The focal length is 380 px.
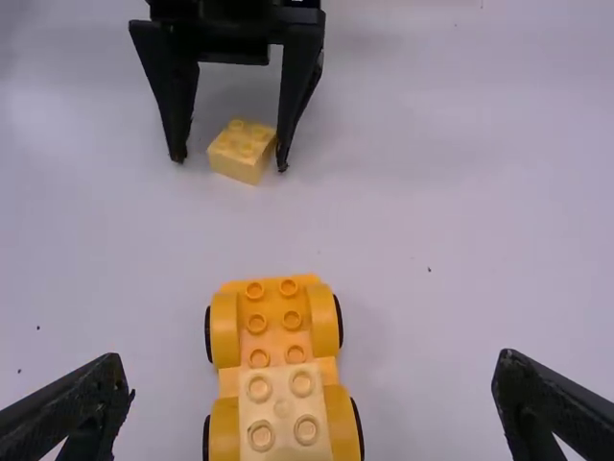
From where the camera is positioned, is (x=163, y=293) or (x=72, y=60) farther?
(x=72, y=60)

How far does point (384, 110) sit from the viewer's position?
0.292m

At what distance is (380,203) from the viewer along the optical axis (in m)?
0.241

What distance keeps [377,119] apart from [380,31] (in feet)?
0.427

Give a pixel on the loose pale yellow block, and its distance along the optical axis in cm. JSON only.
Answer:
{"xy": [242, 152], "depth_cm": 23.1}

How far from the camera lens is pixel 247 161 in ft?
0.748

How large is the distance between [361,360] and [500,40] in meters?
0.345

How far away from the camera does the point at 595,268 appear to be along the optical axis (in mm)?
223

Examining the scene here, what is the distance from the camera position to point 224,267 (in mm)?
209

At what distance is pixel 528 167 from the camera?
0.877 ft

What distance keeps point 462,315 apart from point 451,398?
0.145 ft

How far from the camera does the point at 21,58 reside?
302 millimetres

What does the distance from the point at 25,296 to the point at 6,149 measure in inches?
4.61

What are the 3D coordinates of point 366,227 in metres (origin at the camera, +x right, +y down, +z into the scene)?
(0.035, -0.005, 0.230)

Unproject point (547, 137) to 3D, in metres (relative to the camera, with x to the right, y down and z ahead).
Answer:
(0.184, -0.075, 0.287)

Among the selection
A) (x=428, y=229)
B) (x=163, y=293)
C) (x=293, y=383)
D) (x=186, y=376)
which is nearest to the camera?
(x=293, y=383)

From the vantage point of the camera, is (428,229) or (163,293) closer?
(163,293)

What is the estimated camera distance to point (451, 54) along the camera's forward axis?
342mm
